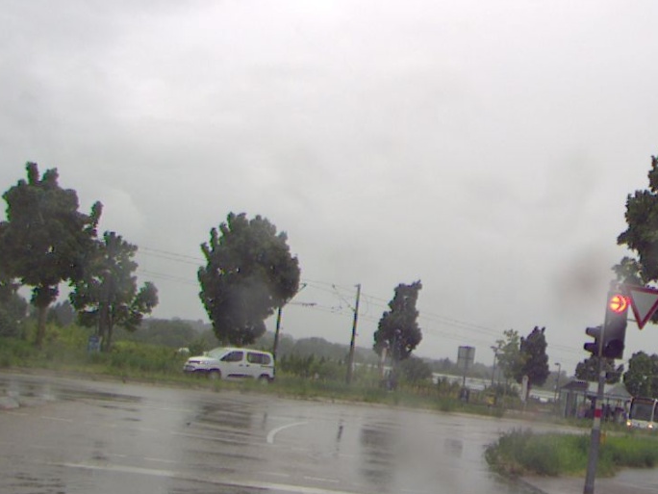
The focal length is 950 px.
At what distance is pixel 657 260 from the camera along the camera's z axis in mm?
24055

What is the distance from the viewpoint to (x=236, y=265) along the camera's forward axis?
180 ft

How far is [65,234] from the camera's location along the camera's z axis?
49721 millimetres

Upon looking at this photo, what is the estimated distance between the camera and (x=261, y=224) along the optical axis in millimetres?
55416

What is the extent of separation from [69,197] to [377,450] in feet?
112

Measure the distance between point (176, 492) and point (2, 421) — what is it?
641 centimetres

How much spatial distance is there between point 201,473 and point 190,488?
160cm

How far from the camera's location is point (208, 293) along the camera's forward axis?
55.8 m

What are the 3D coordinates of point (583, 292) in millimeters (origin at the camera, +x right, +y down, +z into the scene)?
(4517, 736, 16530)

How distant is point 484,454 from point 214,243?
35654 mm

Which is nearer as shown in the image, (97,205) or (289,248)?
(97,205)

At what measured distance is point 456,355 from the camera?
217ft

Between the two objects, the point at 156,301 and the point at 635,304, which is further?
the point at 156,301

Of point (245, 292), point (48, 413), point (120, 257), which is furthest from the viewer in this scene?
point (120, 257)

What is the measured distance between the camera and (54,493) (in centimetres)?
946

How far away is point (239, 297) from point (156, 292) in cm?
1449

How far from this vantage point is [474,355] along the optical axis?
65.4 meters

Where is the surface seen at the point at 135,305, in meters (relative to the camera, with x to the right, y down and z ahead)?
(-13.02, 4.07, 68.63)

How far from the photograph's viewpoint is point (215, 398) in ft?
96.9

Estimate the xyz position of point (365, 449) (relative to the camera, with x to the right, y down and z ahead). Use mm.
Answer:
(748, 4013, 19566)

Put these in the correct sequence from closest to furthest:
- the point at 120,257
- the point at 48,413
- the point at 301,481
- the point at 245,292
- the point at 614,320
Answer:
the point at 301,481, the point at 614,320, the point at 48,413, the point at 245,292, the point at 120,257

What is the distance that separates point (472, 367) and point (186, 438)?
165 feet

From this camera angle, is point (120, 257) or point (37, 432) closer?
point (37, 432)
